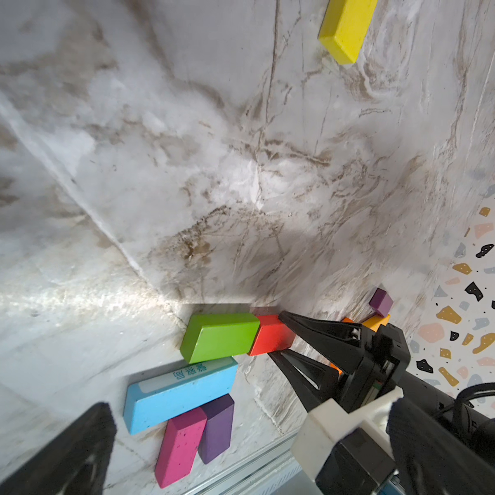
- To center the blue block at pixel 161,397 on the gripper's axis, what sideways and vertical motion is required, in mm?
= 60 left and 75 down
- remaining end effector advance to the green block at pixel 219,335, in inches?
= 3.7
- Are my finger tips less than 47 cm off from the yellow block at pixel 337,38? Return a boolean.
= True
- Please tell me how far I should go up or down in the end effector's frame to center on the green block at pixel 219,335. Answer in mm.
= 51 down
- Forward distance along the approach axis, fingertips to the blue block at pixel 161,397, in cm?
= 6.4
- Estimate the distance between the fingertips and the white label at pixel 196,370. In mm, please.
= 128
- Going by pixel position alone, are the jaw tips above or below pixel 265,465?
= Above
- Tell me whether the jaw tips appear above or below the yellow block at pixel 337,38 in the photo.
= Below
